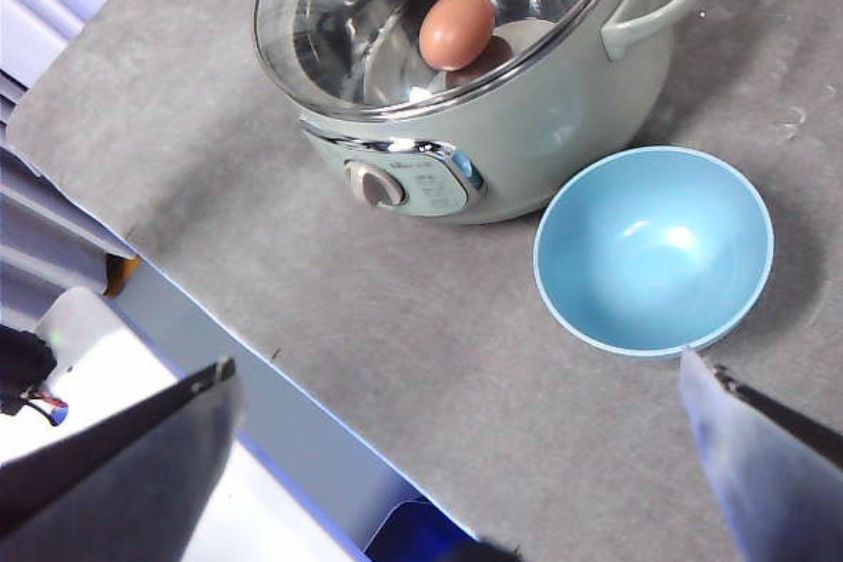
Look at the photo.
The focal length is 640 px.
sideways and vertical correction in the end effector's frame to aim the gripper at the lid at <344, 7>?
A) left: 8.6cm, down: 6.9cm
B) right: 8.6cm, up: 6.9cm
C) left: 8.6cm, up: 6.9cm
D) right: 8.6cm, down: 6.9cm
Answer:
C
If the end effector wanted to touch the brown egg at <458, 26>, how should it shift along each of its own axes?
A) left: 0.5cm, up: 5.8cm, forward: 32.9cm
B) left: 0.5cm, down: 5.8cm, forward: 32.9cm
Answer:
A
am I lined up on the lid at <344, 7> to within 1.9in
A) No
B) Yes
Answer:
A
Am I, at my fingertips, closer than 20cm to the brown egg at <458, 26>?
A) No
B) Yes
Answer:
A
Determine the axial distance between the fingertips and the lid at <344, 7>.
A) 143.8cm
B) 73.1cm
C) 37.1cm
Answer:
C
